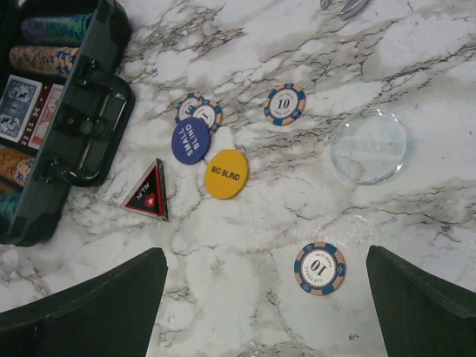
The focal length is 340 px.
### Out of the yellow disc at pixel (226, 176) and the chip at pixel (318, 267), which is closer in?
chip

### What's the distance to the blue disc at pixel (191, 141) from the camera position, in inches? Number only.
13.3

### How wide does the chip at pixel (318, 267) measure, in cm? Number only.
4.0

